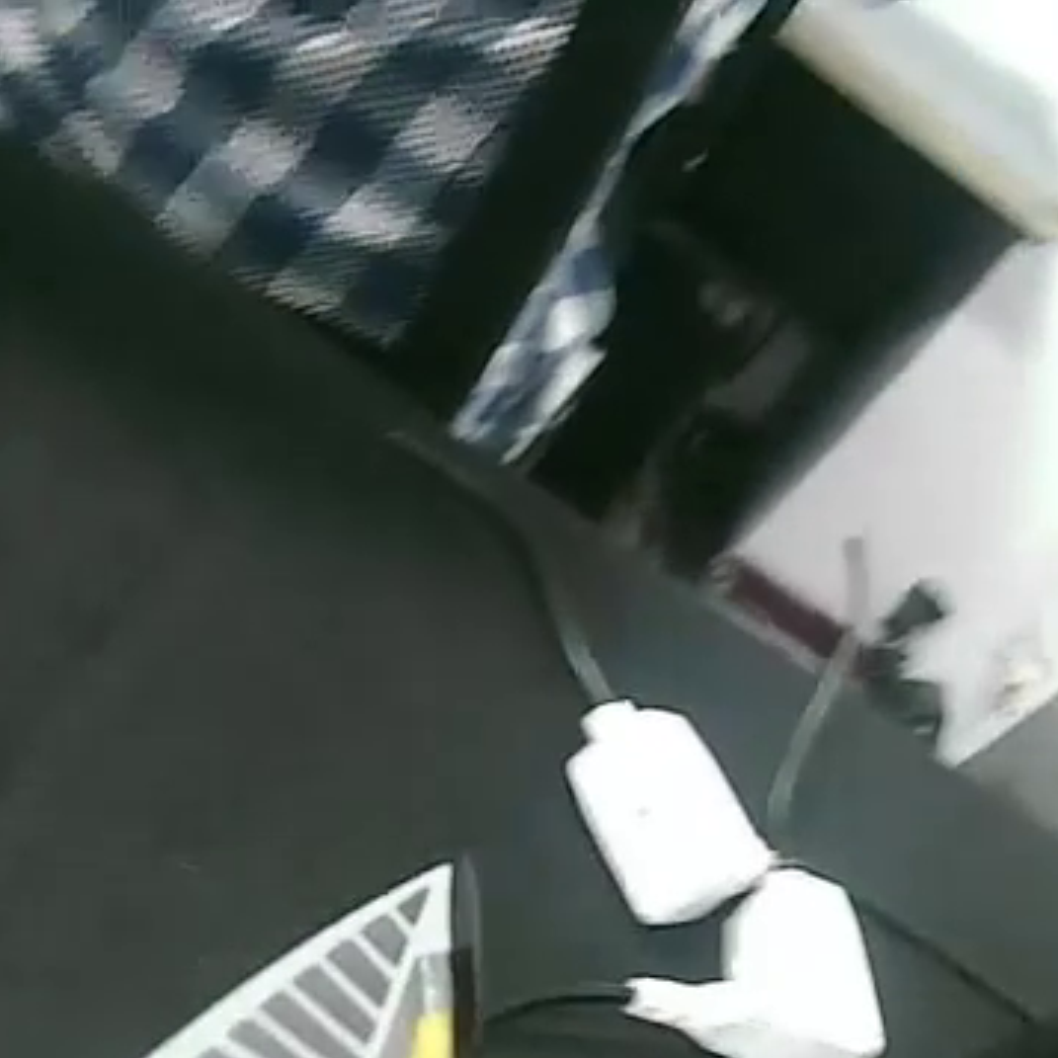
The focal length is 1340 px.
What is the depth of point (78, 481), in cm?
31.7
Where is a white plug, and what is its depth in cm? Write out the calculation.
Position in the image: (674, 831)
Edges: (599, 706), (715, 906)
Size in pixels = sqrt((715 - 599)**2 + (906 - 706)**2) = 231 px
True size ~ 6.0 cm
Distance = focal length * true size / size in pixels = 1340 * 6.0 / 231 = 34.8 cm
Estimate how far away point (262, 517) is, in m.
0.34
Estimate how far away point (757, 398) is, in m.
1.51
